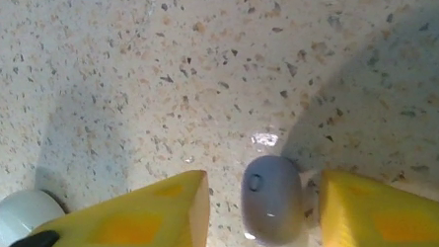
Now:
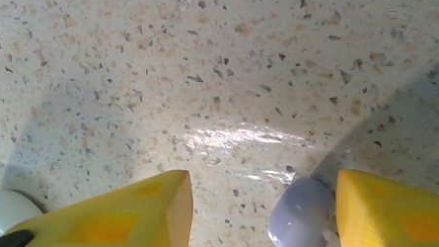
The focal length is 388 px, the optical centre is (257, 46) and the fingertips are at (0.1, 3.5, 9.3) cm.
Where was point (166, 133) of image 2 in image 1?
[149, 133]
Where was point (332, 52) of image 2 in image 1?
[278, 45]
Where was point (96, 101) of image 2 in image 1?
[93, 105]
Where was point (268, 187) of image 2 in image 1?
[238, 185]
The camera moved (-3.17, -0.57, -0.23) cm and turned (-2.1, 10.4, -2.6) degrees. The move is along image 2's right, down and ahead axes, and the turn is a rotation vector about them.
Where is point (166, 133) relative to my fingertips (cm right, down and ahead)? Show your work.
In image 1: (149, 133)
Lens distortion: small
With the camera's turn undone = (149, 133) rotated by (2.1, -10.4, 2.6) degrees = (65, 117)
Shift in x = 65 - 166 = -101 px
Pixels from centre = 65 - 257 = -192 px
Depth = (focal length * move right - pixels from centre * move ahead) / shift = (388 * (-3.17) - (-192) * (-0.23)) / (-101) = (-1229.96 - 44.16) / (-101) = -1274.12 / (-101) = 12.6 cm
Right of the camera = (x - centre x) * depth / focal length = (166 - 257) * 12.6 / 388 = -3.0 cm
Down from the camera = (y - centre y) * depth / focal length = (133 - 46) * 12.6 / 388 = 2.8 cm
Offset = (right, down, depth) - fingertips = (-3.0, 2.8, 12.6) - (0.1, 3.5, 9.3) = (-3.1, -0.7, 3.3) cm
Would the fingertips close on that exact spot? no
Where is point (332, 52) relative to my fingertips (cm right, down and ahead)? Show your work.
In image 1: (278, 45)
Lens distortion: small
With the camera's turn undone = (278, 45) rotated by (2.1, -10.4, 2.6) degrees = (208, 30)
Shift in x = 208 - 332 = -124 px
Pixels from centre = 208 - 257 = -49 px
Depth = (focal length * move right - pixels from centre * move ahead) / shift = (388 * (-3.17) - (-49) * (-0.23)) / (-124) = (-1229.96 - 11.27) / (-124) = -1241.23 / (-124) = 10.0 cm
Right of the camera = (x - centre x) * depth / focal length = (332 - 257) * 10.0 / 388 = 1.9 cm
Down from the camera = (y - centre y) * depth / focal length = (52 - 46) * 10.0 / 388 = 0.2 cm
Offset = (right, down, depth) - fingertips = (1.9, 0.2, 10.0) - (0.1, 3.5, 9.3) = (1.8, -3.3, 0.7) cm
Would the fingertips close on that exact spot? no
